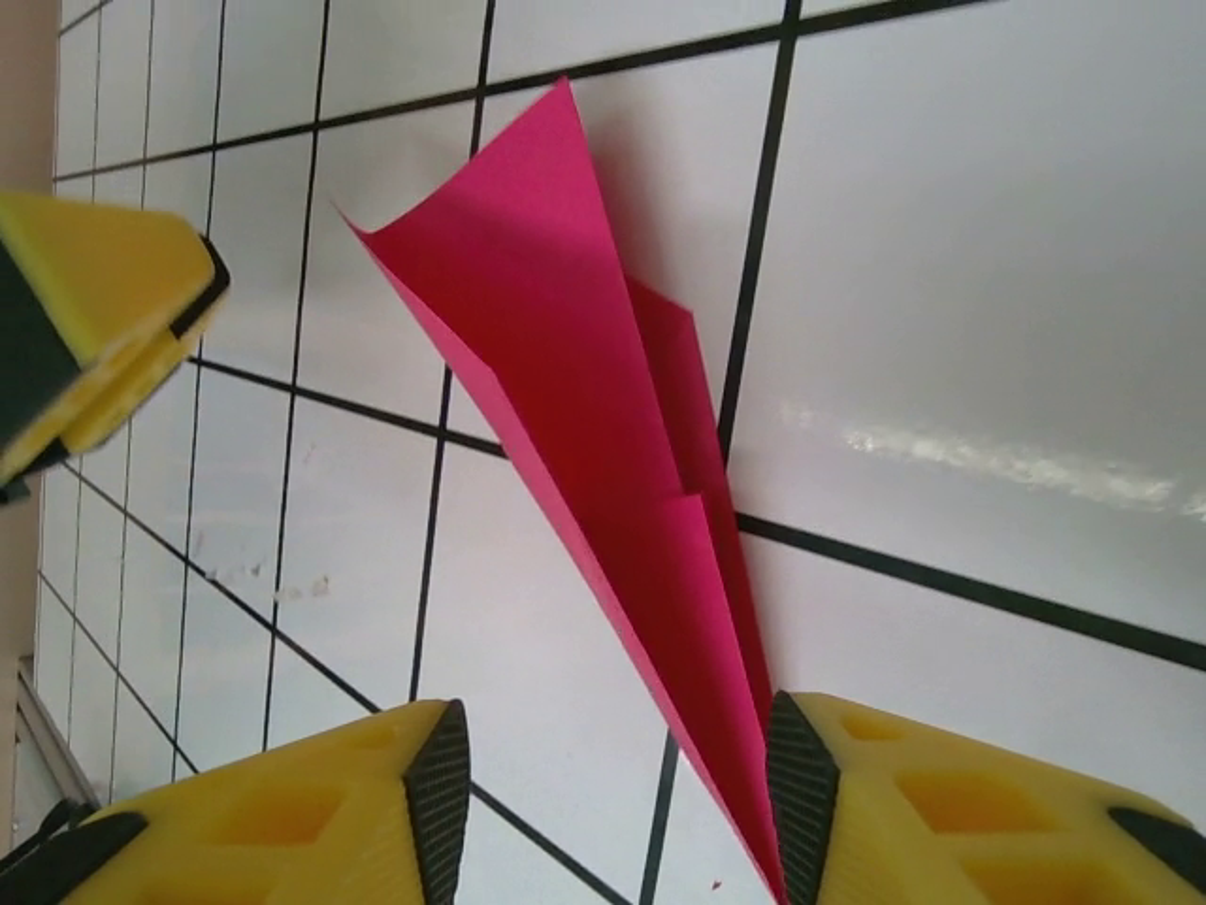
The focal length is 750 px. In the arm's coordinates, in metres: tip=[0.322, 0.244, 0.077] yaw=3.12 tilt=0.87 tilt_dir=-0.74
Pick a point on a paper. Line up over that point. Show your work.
Paper: pixel (575, 359)
Spot straight below the gripper: (849, 651)
Offset right in the image ~ -0.059 m
Offset up in the image ~ 0.064 m
Image right, in the arm's axes = (cos(yaw), sin(yaw)) = (cos(3.12), sin(3.12)) = (-1.000, 0.022)
Image up, in the arm's axes = (-sin(yaw), cos(yaw)) = (-0.022, -1.000)
Move = offset right * image right + offset up * image up = -0.059 * (-1.000, 0.022) + 0.064 * (-0.022, -1.000) = (0.058, -0.065) m
Goal = tip + move = (0.322, 0.244) + (0.058, -0.065) = (0.380, 0.179) m
Distance to move = sqrt(0.058**2 + (-0.065)**2) = 0.087 m
Lined up before the move (within 0.02 m)? 0.087 >= 0.02, so no
